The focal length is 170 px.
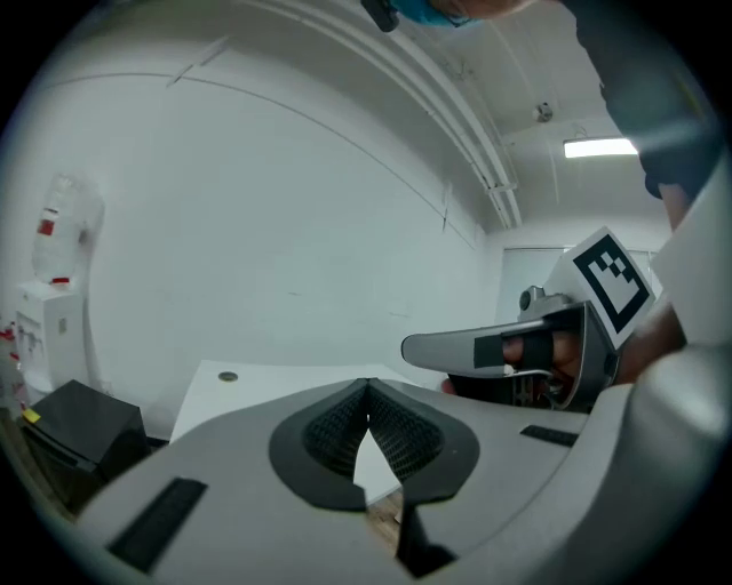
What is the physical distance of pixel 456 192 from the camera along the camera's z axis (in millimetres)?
1798

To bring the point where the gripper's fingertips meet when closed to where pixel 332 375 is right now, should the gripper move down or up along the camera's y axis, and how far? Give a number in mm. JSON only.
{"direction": "down", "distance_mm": 314}

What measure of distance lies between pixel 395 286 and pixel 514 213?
214.1cm

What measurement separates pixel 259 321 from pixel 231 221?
1.666 ft

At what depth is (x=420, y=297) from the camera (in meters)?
1.475

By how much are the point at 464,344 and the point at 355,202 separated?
1.119 metres

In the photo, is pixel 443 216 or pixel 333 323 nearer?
pixel 333 323

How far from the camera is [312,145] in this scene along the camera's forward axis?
822 mm

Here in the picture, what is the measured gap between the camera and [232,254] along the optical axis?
682 mm

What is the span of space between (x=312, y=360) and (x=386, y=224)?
3.372 ft

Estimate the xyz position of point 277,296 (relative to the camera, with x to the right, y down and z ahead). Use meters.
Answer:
(-0.453, 0.016, 0.823)

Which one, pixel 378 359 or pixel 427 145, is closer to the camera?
pixel 378 359

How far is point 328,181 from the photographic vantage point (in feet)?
2.993

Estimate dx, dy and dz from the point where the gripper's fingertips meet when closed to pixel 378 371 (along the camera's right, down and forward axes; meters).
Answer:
(0.054, 0.371, 0.773)

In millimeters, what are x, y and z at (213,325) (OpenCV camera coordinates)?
(-721, 150, 652)

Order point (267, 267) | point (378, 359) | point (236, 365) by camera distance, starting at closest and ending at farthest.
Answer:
point (236, 365) → point (267, 267) → point (378, 359)

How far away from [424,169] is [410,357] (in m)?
1.884

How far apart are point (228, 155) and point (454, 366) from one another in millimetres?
1154

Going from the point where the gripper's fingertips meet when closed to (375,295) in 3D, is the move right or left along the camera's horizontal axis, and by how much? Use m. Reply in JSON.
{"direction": "right", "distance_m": 0.056}

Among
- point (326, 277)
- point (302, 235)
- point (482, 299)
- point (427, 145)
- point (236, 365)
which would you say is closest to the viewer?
point (236, 365)

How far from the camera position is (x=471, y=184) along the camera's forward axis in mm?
2075

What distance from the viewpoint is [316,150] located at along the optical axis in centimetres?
83.8

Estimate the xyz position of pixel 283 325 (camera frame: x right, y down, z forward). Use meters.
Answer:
(-0.437, 0.167, 0.848)

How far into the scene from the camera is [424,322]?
5.071 ft

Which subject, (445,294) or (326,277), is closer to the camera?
(326,277)

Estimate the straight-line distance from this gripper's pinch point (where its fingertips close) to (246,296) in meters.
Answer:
0.858

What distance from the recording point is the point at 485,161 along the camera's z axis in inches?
52.33
